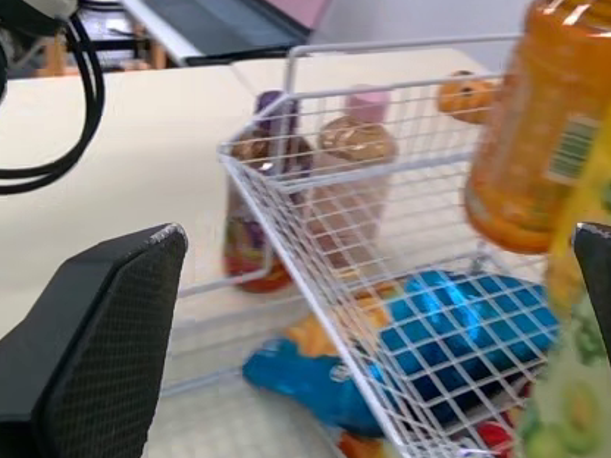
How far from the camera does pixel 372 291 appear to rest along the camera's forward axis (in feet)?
1.101

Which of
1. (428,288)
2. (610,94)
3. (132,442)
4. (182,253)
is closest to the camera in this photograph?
(132,442)

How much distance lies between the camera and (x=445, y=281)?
1.119 feet

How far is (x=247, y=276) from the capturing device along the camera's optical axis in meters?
0.440

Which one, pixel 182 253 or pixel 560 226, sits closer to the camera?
pixel 182 253

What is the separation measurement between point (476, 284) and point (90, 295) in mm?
304

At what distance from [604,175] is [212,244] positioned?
0.334 m

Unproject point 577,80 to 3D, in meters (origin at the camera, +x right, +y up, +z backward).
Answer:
(0.118, 0.064, -0.238)

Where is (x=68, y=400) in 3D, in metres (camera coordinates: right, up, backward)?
(-0.025, -0.018, -0.063)

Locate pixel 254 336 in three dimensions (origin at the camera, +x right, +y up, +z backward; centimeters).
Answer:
(-3.6, -7.7, -41.9)

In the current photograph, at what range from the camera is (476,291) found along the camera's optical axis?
0.342m

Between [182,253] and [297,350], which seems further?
[297,350]

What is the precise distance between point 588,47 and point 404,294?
0.542ft

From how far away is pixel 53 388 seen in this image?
0.061 metres

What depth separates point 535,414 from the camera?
0.186 metres

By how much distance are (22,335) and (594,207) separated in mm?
230

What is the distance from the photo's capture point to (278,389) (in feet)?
1.154

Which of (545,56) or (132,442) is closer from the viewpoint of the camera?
(132,442)

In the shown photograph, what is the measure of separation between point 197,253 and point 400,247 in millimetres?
175

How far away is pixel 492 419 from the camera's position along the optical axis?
309 mm

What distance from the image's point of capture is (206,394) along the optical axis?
38.2cm

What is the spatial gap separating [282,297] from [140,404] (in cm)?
36.9

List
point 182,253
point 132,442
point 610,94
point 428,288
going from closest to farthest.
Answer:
point 132,442
point 182,253
point 610,94
point 428,288
